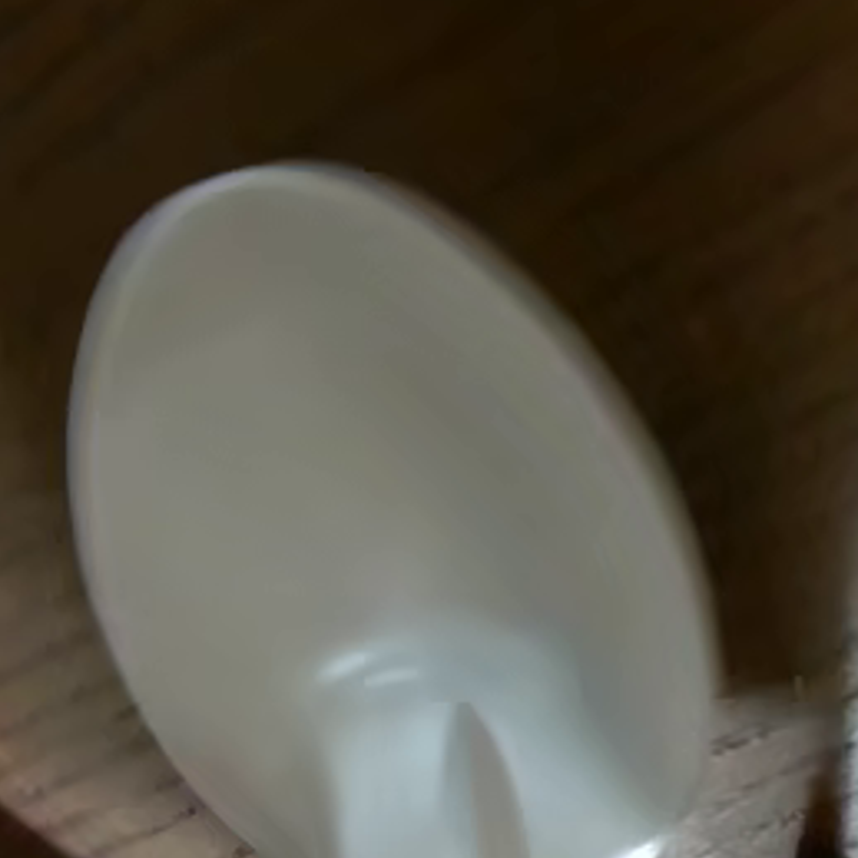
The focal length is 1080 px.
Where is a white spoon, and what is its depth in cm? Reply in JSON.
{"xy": [395, 574], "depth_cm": 7.0}
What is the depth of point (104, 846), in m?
0.092
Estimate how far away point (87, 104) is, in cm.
6.2
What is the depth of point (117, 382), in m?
0.068
